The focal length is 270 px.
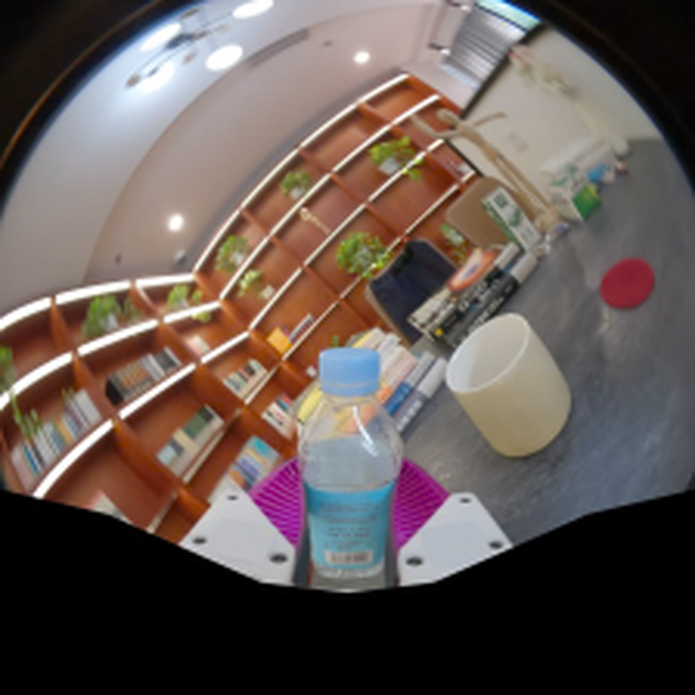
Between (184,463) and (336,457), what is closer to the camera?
(336,457)

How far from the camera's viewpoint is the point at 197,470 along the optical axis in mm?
1313

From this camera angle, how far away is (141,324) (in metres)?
1.389

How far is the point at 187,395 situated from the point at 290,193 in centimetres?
193.7

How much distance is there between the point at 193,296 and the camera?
2.202 meters

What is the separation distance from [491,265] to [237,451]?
6.156 ft

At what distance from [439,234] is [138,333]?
264.5 cm

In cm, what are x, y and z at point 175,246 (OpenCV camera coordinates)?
(-167.0, -95.4, 207.6)

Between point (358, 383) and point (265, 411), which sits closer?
point (358, 383)

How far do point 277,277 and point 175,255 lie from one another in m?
1.116

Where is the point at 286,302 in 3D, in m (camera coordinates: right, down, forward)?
(-0.616, -0.431, 2.618)

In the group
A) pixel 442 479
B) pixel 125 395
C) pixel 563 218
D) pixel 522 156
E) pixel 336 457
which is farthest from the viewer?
pixel 125 395

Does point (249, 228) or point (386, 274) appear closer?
point (386, 274)

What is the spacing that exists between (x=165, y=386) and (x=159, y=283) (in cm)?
115.3

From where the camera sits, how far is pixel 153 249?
183.9 cm

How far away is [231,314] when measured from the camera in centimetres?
251.2

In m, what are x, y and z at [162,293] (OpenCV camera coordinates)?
(-1.793, -0.508, 2.119)

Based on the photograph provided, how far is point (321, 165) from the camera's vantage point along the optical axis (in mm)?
2083

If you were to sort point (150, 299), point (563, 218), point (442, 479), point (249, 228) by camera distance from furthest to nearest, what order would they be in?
point (249, 228) > point (150, 299) > point (563, 218) > point (442, 479)

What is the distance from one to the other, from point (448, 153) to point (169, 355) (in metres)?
2.951

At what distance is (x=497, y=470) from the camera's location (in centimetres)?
18.3

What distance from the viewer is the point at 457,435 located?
0.262 m

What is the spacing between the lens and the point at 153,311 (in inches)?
61.79
